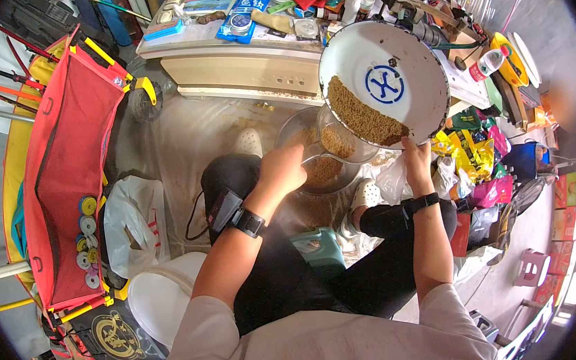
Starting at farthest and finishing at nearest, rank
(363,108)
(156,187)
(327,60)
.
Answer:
(156,187), (363,108), (327,60)

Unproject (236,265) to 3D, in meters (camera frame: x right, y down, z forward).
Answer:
(-0.083, 0.141, 0.319)

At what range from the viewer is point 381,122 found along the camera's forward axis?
16.51 inches

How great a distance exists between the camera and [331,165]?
2.852 feet

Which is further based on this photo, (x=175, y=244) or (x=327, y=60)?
(x=175, y=244)

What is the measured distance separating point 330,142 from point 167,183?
73.8 cm

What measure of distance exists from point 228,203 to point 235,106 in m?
0.687

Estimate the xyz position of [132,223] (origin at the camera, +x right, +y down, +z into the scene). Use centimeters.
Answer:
(-59.6, 18.2, 64.6)

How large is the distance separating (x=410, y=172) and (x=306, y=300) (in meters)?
0.339

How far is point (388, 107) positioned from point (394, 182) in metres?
0.157

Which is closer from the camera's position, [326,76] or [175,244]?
[326,76]

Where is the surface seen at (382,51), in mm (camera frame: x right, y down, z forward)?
(178, -235, 314)

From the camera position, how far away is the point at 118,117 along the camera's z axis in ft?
2.818

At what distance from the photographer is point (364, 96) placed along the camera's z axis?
409mm

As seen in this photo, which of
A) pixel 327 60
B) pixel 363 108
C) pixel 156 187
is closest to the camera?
pixel 327 60

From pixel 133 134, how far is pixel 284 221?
85.5 centimetres

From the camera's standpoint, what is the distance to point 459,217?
756 millimetres

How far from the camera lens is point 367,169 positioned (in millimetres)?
876

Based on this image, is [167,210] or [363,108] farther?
[167,210]

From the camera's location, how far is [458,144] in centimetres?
82.3

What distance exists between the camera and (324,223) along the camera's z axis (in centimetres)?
87.2

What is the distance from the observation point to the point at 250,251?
34.0 cm

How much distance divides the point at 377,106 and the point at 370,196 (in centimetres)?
49.3
